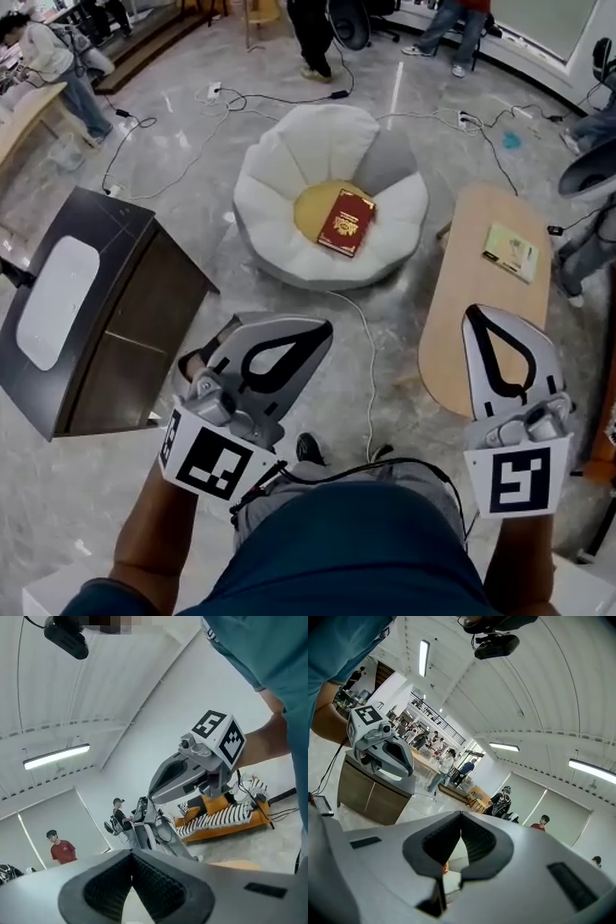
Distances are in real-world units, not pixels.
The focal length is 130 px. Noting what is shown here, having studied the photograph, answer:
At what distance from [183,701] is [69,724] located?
2007 millimetres

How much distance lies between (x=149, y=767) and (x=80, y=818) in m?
2.370

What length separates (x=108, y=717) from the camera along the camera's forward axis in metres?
2.423

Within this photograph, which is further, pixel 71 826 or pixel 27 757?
pixel 71 826

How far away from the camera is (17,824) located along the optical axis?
185.5cm

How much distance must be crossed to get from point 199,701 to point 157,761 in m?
1.404

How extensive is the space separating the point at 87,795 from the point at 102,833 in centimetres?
123.6

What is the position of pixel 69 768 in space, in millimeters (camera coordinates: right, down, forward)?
(-2235, -87, 2936)

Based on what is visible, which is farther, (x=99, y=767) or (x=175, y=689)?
(x=99, y=767)

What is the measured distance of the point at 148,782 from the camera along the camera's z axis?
3.087 metres

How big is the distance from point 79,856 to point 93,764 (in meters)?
2.794

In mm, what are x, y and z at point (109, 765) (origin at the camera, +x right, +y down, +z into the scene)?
(-1340, -170, 3692)

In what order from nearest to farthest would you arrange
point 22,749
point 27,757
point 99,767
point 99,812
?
point 22,749
point 27,757
point 99,812
point 99,767

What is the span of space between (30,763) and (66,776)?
2036 mm

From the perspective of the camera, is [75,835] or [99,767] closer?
[75,835]

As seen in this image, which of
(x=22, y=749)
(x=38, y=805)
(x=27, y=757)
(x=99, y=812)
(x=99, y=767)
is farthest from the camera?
(x=99, y=767)

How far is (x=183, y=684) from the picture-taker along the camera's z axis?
2.085 meters

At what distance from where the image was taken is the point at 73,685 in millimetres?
1330

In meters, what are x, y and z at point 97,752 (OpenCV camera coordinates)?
(-1.550, -0.522, 3.307)

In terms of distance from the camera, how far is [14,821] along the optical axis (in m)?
1.842

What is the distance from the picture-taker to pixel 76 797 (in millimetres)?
3226

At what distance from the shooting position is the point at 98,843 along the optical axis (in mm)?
3002

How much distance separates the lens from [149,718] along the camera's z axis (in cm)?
261.9
